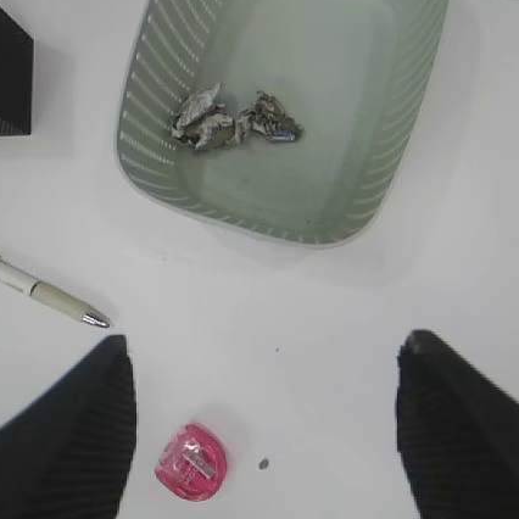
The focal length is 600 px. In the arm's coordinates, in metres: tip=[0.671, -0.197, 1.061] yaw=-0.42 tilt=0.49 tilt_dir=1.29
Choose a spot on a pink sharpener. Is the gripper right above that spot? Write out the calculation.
Pink sharpener: pixel (193, 466)
Spot straight below the gripper: (285, 288)
Error right in the picture: about -0.057 m
Error up in the picture: about -0.106 m
Picture right, in the arm's axes = (cos(yaw), sin(yaw)) = (cos(-0.42), sin(-0.42)) = (0.913, -0.408)
Picture up, in the arm's axes = (-sin(yaw), cos(yaw)) = (0.408, 0.913)
Move = error right * picture right + error up * picture up = -0.057 * (0.913, -0.408) + (-0.106) * (0.408, 0.913) = (-0.095, -0.074) m
New position = tip + move = (0.671, -0.197) + (-0.095, -0.074) = (0.576, -0.271) m
Distance to move = sqrt((-0.095)^2 + (-0.074)^2) = 0.120 m
Lined up (within 0.02 m)? 0.120 >= 0.02, so no
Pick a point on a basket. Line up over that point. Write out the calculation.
Basket: pixel (150, 113)
Spot straight below the gripper: (285, 288)
Error right in the picture: about -0.080 m
Error up in the picture: about 0.106 m
Picture right, in the arm's axes = (cos(yaw), sin(yaw)) = (cos(-0.42), sin(-0.42)) = (0.913, -0.408)
Picture up, in the arm's axes = (-sin(yaw), cos(yaw)) = (0.408, 0.913)
Move = error right * picture right + error up * picture up = -0.080 * (0.913, -0.408) + 0.106 * (0.408, 0.913) = (-0.030, 0.129) m
New position = tip + move = (0.671, -0.197) + (-0.030, 0.129) = (0.641, -0.068) m
Distance to move = sqrt((-0.030)^2 + 0.129^2) = 0.132 m
Lined up to begin with (within 0.02 m)? 0.132 >= 0.02, so no
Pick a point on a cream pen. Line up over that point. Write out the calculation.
Cream pen: pixel (11, 278)
Spot straight below the gripper: (285, 288)
Error right in the picture: about -0.181 m
Error up in the picture: about 0.007 m
Picture right, in the arm's axes = (cos(yaw), sin(yaw)) = (cos(-0.42), sin(-0.42)) = (0.913, -0.408)
Picture up, in the arm's axes = (-sin(yaw), cos(yaw)) = (0.408, 0.913)
Move = error right * picture right + error up * picture up = -0.181 * (0.913, -0.408) + 0.007 * (0.408, 0.913) = (-0.162, 0.080) m
New position = tip + move = (0.671, -0.197) + (-0.162, 0.080) = (0.509, -0.117) m
Distance to move = sqrt((-0.162)^2 + 0.080^2) = 0.181 m
Lined up to begin with (within 0.02 m)? 0.181 >= 0.02, so no
